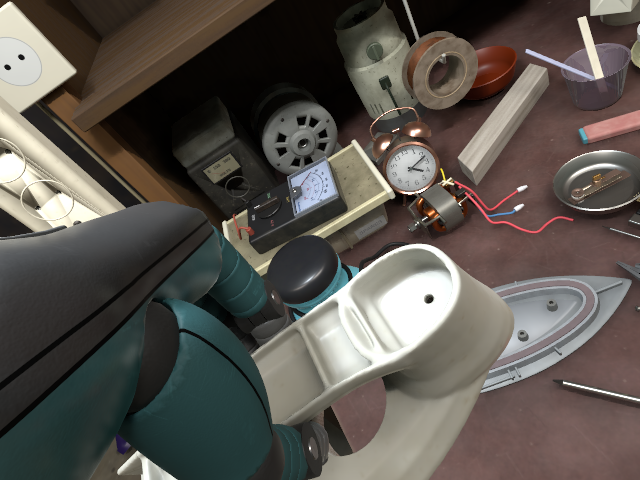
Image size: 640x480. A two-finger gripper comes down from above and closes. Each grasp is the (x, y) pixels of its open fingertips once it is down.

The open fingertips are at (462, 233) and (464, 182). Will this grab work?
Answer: Yes

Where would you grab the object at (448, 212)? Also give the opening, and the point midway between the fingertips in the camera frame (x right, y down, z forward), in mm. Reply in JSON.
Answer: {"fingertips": [[429, 241], [452, 190]], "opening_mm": 85, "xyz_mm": [154, -32, 560]}

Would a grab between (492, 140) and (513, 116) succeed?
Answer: No

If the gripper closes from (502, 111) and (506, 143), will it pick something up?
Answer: No

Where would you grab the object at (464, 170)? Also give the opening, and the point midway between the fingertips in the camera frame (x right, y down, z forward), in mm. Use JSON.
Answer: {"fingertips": [[479, 126], [531, 127]], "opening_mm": 73, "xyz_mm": [259, -159, 622]}

